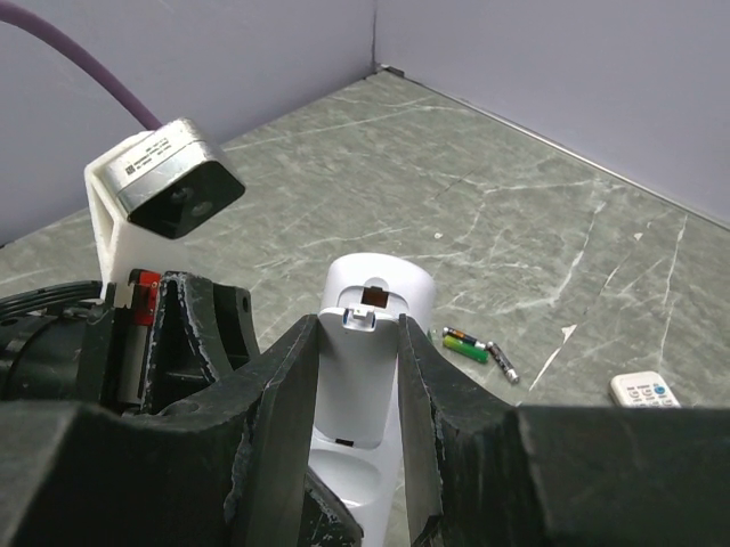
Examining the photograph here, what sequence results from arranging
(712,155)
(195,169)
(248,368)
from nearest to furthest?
(248,368) → (195,169) → (712,155)

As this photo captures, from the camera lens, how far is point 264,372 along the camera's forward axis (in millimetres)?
95

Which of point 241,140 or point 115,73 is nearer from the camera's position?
point 115,73

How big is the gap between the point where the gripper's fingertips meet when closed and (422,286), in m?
0.044

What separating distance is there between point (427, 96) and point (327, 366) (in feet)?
2.410

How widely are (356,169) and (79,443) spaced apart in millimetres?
596

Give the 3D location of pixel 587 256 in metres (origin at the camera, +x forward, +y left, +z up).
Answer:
(0.523, -0.251, 0.017)

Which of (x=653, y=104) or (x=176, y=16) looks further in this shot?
(x=653, y=104)

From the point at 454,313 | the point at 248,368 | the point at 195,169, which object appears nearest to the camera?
the point at 248,368

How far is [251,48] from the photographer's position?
2.078 feet

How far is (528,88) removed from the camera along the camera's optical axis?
0.682 meters

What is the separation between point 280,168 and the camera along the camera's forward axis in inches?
23.67

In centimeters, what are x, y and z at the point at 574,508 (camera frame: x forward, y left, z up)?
(2.9, -1.3, -1.6)

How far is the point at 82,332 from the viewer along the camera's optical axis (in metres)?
0.169

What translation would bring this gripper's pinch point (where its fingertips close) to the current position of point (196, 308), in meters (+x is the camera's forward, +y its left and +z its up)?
(0.016, 0.060, 0.005)

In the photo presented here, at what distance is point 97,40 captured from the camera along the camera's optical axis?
0.486m

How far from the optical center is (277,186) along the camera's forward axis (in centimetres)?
57.5

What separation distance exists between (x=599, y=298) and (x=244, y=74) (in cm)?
55.9

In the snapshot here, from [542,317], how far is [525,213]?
162mm

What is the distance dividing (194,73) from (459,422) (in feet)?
2.181

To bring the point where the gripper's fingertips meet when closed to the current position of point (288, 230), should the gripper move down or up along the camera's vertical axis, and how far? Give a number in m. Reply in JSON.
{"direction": "up", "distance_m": 0.065}

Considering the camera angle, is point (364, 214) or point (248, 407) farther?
point (364, 214)

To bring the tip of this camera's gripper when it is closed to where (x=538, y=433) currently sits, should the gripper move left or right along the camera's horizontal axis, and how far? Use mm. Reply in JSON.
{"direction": "right", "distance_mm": 17}

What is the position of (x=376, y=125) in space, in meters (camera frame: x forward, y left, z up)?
(0.684, -0.005, 0.222)

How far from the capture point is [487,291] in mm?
480

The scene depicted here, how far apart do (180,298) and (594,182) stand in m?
0.608

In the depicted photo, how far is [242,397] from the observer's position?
7.8cm
